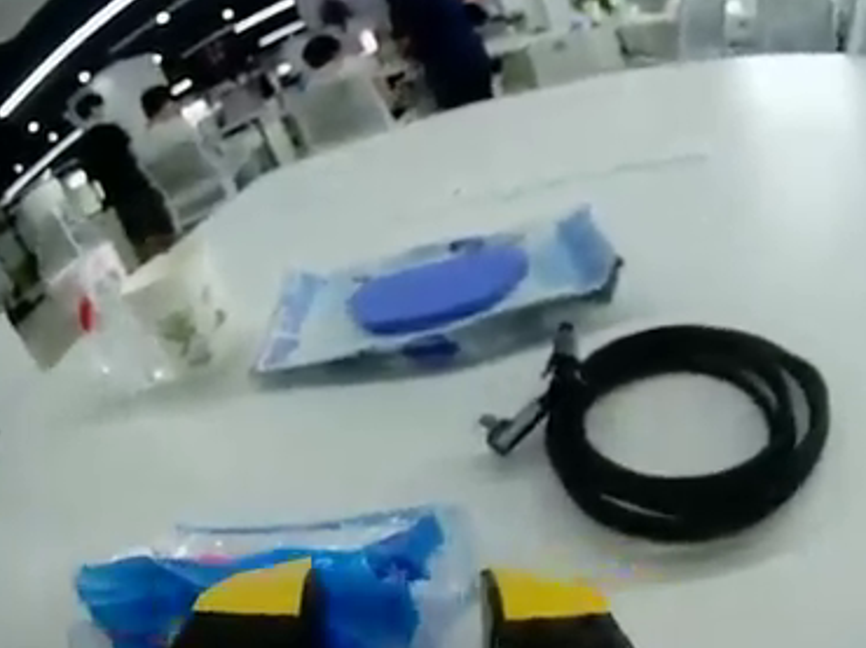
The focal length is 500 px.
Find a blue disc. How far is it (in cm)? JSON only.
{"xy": [410, 302], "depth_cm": 27.9}
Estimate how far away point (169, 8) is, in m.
3.949
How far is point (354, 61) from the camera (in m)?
2.249
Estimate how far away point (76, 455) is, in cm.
30.7
